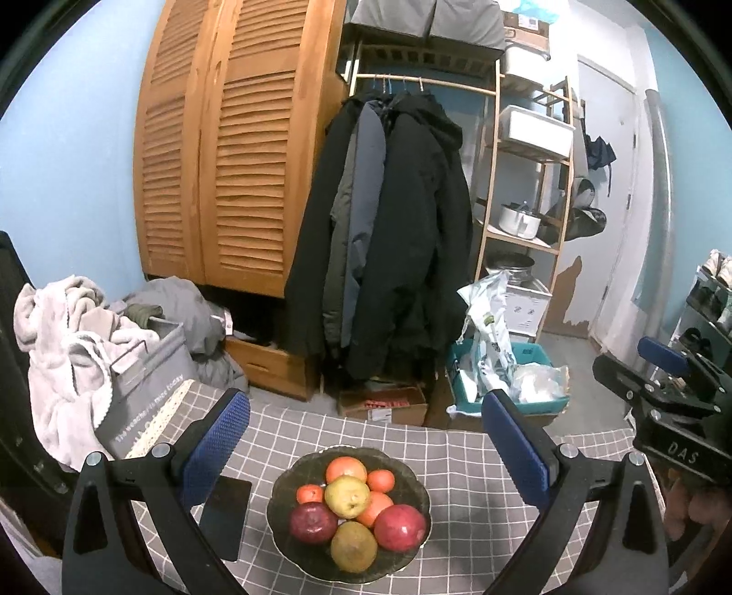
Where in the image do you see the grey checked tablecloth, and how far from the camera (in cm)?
(471, 475), 41.9 cm

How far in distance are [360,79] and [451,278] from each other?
73.1 cm

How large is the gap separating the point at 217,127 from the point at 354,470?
2.989ft

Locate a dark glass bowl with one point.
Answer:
(280, 533)

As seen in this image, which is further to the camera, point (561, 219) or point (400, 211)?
point (561, 219)

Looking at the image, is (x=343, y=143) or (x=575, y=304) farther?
(x=575, y=304)

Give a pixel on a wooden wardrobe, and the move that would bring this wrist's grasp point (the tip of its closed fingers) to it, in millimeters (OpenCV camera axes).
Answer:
(238, 150), offset (-354, -480, 512)

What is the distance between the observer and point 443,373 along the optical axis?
0.794 metres

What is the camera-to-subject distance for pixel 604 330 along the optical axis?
4.848 ft

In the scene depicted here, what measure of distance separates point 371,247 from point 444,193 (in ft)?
0.772

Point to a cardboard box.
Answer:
[384,405]

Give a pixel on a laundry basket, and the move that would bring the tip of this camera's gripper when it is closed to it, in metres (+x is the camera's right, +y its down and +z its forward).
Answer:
[141,394], offset (-0.441, 0.134, 0.278)

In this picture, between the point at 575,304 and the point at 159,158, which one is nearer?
the point at 159,158

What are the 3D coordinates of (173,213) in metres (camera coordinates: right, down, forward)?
(-0.651, -0.328, 0.757)

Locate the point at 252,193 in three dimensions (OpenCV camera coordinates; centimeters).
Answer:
(-31.2, -32.2, 69.5)

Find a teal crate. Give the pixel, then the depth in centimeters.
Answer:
[508, 380], 69.0 centimeters

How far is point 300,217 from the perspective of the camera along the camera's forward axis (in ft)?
2.295

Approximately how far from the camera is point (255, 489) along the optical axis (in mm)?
380

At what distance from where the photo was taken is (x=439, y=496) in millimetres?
376

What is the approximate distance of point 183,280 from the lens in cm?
78.4

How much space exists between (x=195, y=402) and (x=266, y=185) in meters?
0.572

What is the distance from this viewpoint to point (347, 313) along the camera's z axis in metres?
0.693

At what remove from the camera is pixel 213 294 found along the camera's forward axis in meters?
0.972
